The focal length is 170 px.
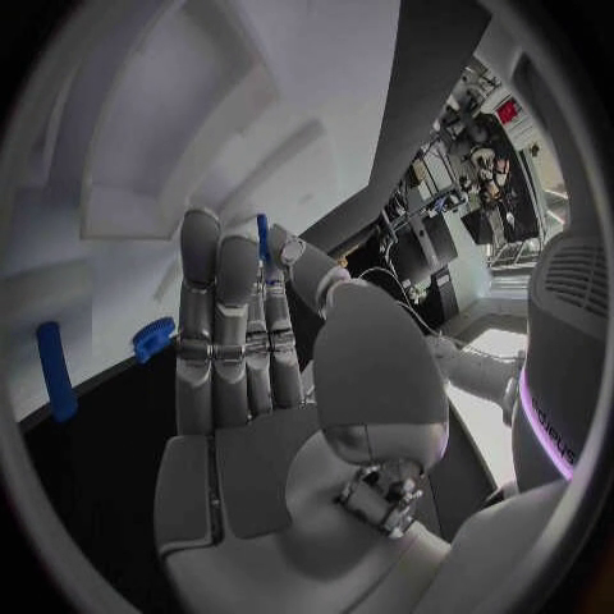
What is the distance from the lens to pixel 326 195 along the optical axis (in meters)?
0.169

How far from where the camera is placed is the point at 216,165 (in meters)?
0.066

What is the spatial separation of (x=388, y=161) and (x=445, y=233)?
1.245m

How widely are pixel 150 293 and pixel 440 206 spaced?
1.697m

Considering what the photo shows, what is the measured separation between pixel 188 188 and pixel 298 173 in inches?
2.91

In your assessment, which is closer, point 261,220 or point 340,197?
point 261,220

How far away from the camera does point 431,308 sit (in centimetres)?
281.3

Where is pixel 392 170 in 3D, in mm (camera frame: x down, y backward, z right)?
(-167, -212, 138)

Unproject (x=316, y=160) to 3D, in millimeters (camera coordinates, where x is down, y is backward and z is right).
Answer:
(-83, -105, 10)

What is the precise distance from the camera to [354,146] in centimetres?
11.1

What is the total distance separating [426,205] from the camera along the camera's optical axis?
94.0 cm

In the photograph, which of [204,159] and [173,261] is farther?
[173,261]

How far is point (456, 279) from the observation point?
2576mm

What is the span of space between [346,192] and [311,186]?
8.0cm

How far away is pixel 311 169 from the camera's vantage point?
0.367 ft

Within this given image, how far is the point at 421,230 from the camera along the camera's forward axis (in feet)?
3.240

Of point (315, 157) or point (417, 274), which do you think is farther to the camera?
point (417, 274)

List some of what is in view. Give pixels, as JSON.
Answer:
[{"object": "blue peg", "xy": [54, 371]}, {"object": "thin blue pin", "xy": [262, 238]}]
